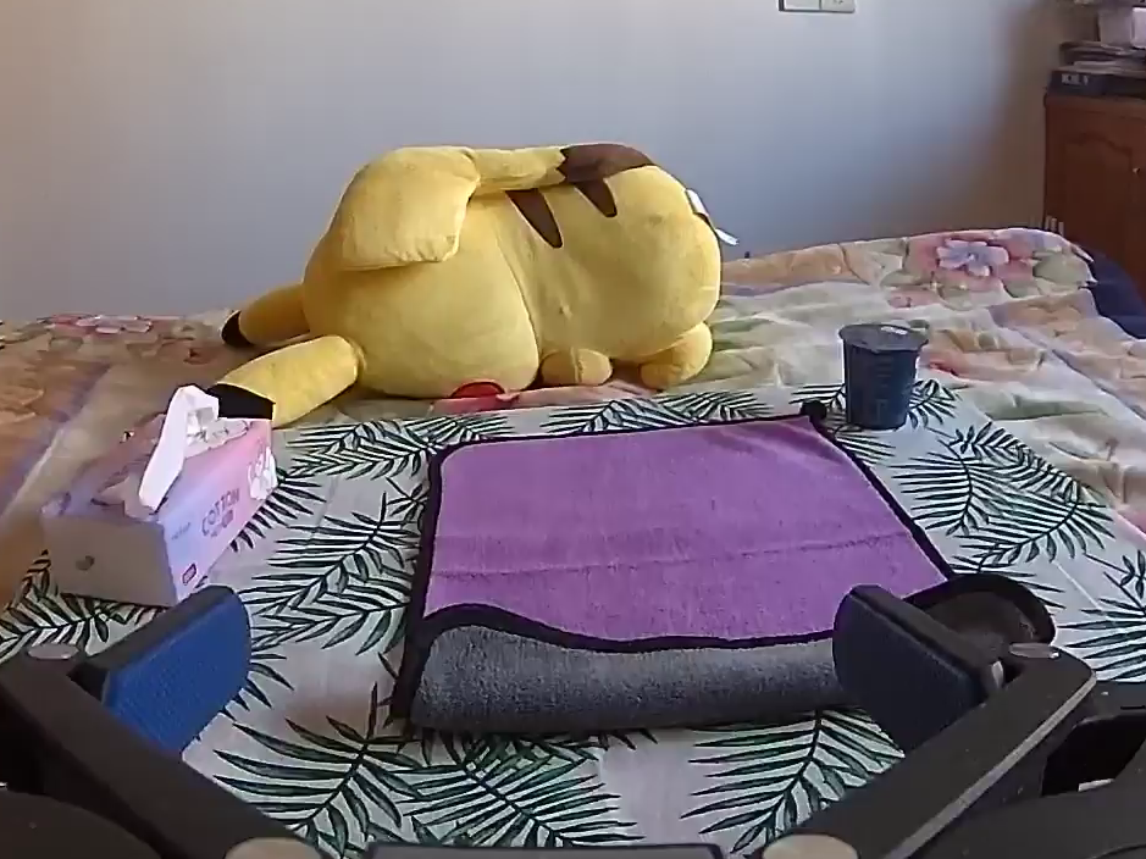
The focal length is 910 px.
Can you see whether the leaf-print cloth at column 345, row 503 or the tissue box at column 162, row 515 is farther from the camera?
the leaf-print cloth
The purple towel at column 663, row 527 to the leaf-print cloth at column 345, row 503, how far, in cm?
~20.6 cm
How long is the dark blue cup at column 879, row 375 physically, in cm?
~8.1 cm
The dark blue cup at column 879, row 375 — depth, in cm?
~64.1 cm
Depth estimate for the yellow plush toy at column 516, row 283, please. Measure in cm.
~80.4 cm
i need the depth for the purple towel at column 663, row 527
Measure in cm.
~52.6 cm
